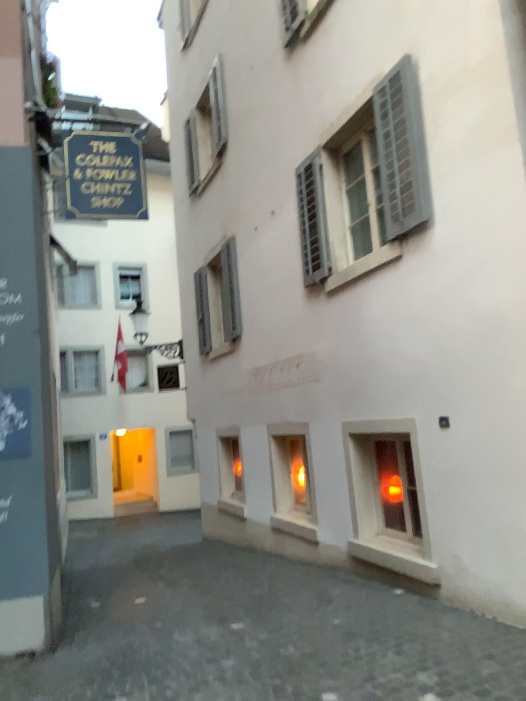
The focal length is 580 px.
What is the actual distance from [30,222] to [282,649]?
12.1 feet

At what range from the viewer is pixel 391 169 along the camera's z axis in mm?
4848

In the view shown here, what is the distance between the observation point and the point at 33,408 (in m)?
4.33

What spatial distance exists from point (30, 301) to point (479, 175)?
135 inches

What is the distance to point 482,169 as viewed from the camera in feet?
13.1

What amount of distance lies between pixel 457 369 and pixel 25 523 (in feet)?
11.0

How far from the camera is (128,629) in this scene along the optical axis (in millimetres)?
4523

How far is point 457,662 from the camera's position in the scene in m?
3.35

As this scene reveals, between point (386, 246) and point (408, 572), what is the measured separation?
2777 millimetres

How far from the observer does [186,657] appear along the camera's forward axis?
3.88 meters

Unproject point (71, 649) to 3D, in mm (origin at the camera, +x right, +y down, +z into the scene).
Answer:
(-1372, 2204, 4168)

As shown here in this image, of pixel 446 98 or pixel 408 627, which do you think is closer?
pixel 408 627

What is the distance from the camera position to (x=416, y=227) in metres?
4.63

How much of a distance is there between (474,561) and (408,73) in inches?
149

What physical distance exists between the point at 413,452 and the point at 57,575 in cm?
300

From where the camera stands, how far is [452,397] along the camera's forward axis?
4355mm

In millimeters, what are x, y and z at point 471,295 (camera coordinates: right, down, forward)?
(1487, -335, 4113)

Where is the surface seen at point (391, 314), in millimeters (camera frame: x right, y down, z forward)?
(1116, -241, 4973)

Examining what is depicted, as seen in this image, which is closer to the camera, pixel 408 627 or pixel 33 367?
pixel 408 627

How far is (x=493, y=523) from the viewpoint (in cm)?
396
